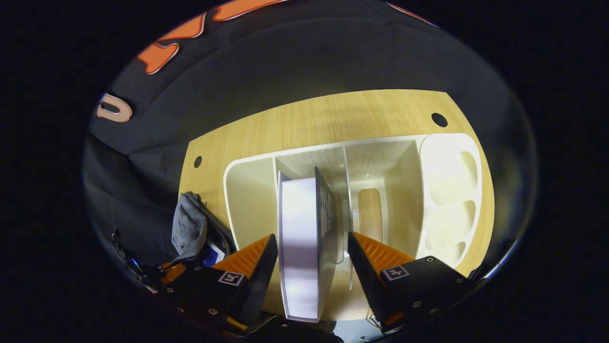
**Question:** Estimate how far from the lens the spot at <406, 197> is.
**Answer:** 181 millimeters

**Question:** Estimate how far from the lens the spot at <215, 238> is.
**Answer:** 361 millimeters

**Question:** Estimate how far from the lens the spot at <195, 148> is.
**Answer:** 569 millimeters

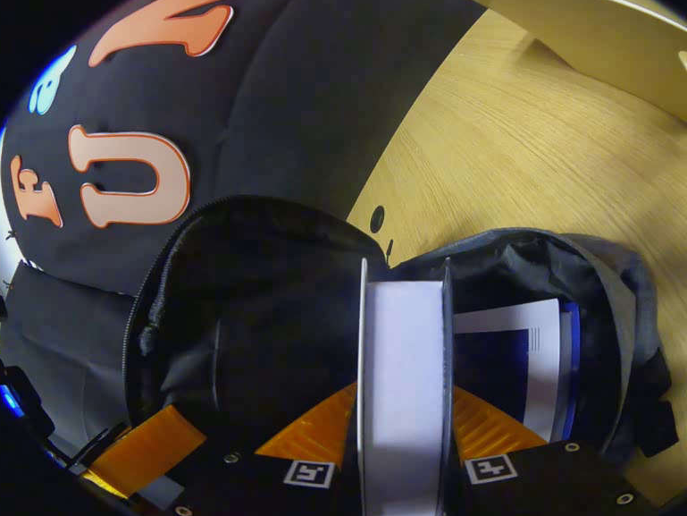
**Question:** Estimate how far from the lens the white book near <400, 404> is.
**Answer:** 98 millimeters

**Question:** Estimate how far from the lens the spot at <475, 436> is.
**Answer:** 77 millimeters

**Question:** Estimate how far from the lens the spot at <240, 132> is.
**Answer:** 469 millimeters

